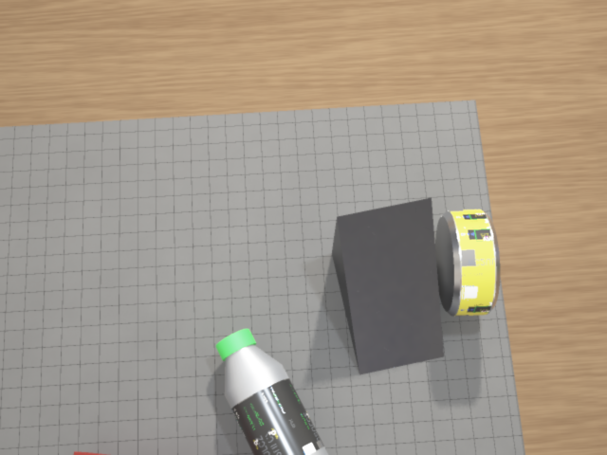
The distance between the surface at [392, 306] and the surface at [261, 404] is 12.8 cm.
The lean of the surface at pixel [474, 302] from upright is 28 deg.
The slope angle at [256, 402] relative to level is 12 deg.
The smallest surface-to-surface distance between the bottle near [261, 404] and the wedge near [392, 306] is 5.8 cm.
